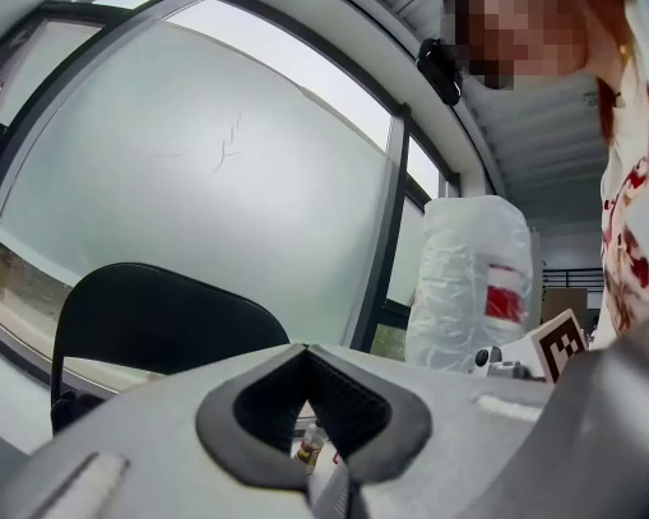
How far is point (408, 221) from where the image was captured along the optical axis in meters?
1.241

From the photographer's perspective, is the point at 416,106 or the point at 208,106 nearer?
the point at 208,106

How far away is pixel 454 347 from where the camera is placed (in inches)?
11.69

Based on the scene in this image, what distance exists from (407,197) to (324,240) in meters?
0.758

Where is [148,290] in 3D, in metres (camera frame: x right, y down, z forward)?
(-0.279, 0.053, 0.235)

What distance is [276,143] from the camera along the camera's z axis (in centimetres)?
71.3

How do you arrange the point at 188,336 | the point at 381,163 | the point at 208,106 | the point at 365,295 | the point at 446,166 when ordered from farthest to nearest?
the point at 446,166
the point at 381,163
the point at 365,295
the point at 208,106
the point at 188,336

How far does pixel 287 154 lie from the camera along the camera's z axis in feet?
2.434

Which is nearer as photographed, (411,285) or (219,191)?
(219,191)

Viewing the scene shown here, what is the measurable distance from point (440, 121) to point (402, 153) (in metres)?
0.670

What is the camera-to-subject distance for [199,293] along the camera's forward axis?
11.17 inches

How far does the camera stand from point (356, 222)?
0.951 meters

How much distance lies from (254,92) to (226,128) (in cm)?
25.3

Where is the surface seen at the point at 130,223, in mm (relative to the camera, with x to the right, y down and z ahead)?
(-611, -108, 430)

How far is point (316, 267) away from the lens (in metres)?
0.817

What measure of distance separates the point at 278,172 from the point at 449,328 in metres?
0.750

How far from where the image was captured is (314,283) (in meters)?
0.809

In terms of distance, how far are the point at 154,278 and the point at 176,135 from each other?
596 mm

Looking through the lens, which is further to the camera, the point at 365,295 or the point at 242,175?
the point at 365,295

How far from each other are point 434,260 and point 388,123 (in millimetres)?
1285

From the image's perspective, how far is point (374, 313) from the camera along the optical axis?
2.927 ft

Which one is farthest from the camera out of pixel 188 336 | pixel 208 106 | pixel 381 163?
pixel 381 163

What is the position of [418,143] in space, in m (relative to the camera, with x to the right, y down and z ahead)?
(0.833, -0.983, 1.431)
